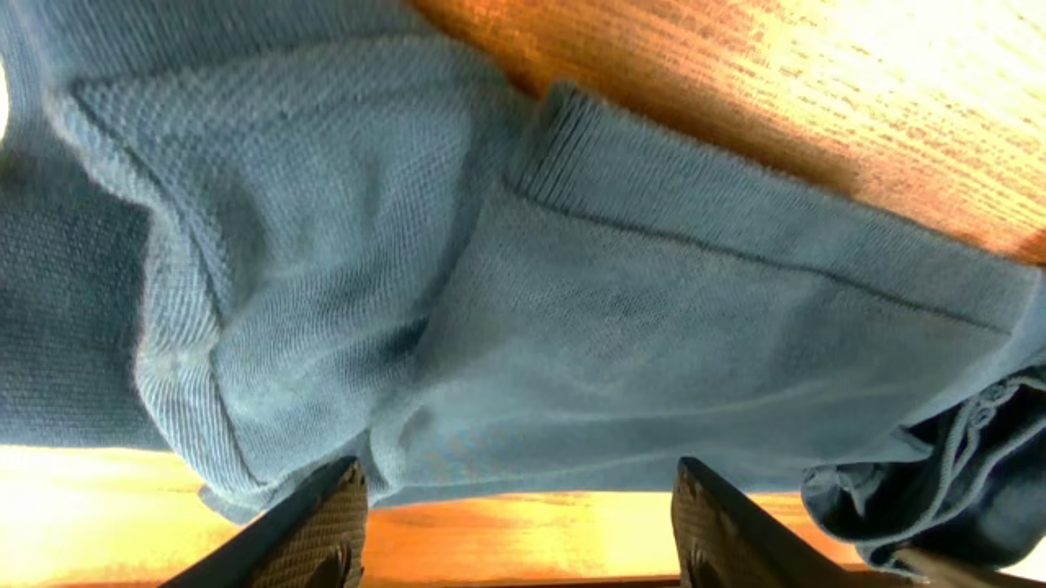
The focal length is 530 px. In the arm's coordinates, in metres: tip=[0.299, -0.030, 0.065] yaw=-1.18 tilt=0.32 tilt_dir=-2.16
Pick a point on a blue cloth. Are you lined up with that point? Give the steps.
Blue cloth: pixel (474, 286)
Going straight down, the gripper lands at: (482, 278)
Offset right in the picture ≈ -0.002 m
Offset up in the picture ≈ -0.002 m
Picture right, in the arm's axes = (cos(yaw), sin(yaw)) = (cos(-1.18), sin(-1.18)) = (0.381, -0.925)
Picture up, in the arm's axes = (-sin(yaw), cos(yaw)) = (0.925, 0.381)
Move = offset right × picture right + offset up × picture up = -0.002 × (0.381, -0.925) + (-0.002) × (0.925, 0.381) = (-0.003, 0.001) m
New position = tip + move = (0.299, -0.030) + (-0.003, 0.001) = (0.296, -0.029) m
Length of the move = √((-0.003)² + 0.001²) = 0.003 m
Lined up (within 0.02 m)? 0.003 < 0.02, so yes
